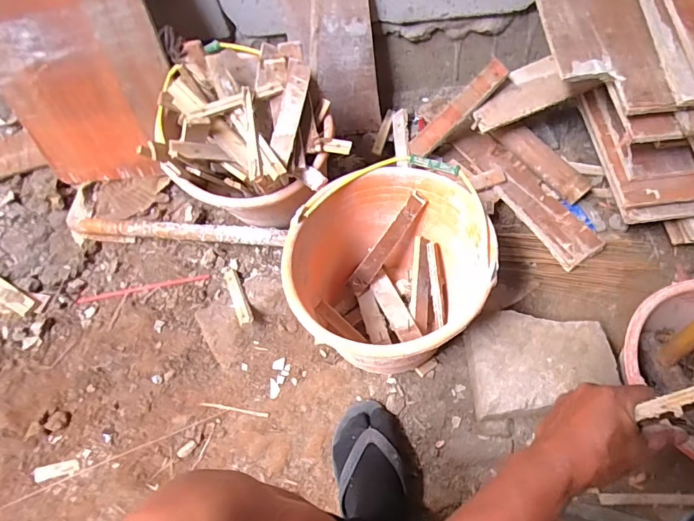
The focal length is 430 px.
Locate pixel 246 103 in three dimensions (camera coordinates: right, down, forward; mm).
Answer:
(-149, -236, 666)

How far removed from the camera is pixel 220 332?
2.617 feet

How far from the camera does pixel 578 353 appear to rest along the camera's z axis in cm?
62.6

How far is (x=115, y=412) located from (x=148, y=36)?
64.0cm

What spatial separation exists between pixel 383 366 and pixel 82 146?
30.25 inches

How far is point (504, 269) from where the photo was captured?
80.7 centimetres

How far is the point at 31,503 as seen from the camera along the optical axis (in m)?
0.72

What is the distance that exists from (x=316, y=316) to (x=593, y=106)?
67.1cm

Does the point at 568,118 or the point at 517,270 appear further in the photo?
the point at 568,118

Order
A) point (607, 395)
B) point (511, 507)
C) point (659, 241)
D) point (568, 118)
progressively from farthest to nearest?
1. point (568, 118)
2. point (659, 241)
3. point (607, 395)
4. point (511, 507)

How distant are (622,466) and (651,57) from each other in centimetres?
63.2

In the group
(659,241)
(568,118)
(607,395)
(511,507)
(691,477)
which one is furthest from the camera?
(568,118)

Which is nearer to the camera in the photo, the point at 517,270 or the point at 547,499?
the point at 547,499

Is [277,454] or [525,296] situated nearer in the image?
[277,454]

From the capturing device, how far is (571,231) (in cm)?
79.5

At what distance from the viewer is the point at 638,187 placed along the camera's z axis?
0.71 m

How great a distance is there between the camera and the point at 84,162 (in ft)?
3.12

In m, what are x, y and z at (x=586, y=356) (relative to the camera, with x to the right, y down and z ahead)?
(0.365, 0.146, 0.622)

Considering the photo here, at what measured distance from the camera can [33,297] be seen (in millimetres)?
893

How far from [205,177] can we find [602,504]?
32.50 inches

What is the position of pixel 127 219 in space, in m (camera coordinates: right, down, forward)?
(-0.442, -0.082, 0.925)

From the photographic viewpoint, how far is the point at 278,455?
70.9cm

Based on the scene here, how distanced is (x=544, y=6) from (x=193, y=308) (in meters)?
0.84
